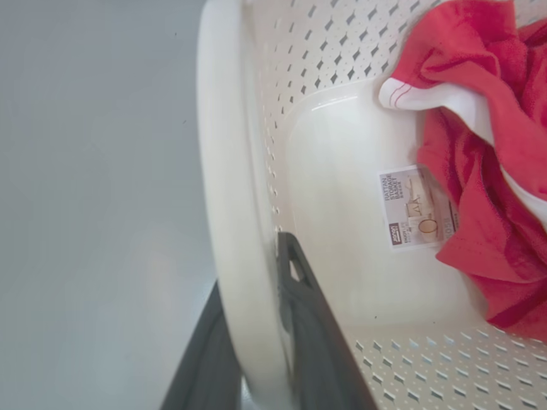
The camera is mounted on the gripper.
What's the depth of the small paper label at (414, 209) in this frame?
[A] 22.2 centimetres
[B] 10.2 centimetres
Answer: A
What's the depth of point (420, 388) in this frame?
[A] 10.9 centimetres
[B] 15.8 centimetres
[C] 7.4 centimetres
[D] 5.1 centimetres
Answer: B
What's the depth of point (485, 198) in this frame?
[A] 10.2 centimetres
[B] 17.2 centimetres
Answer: B
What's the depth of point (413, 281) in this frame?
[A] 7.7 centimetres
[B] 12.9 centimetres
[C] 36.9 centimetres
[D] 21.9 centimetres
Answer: D
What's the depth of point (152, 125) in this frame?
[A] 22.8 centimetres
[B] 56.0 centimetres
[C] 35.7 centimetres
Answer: A
